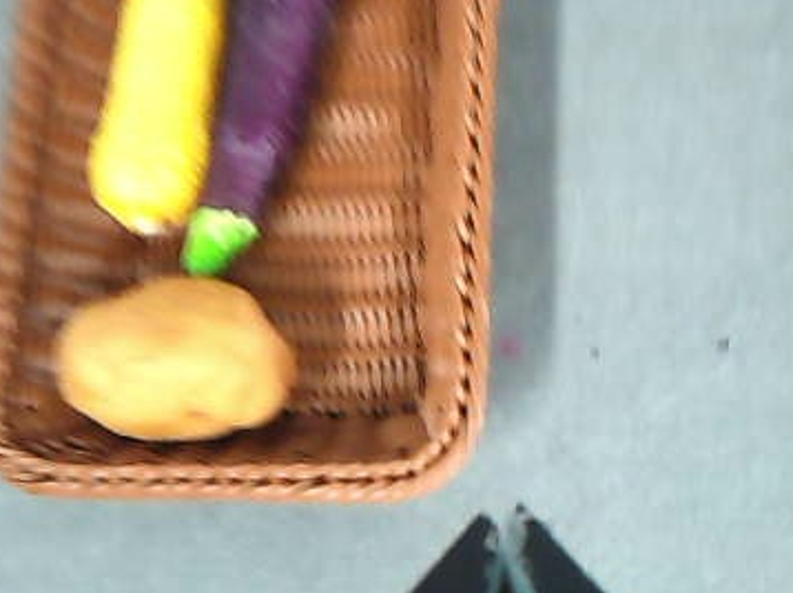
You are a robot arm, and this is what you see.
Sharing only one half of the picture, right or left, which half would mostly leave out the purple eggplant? right
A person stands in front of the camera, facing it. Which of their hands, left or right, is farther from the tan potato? left
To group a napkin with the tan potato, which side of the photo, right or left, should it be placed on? left
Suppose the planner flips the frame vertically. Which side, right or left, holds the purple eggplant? left
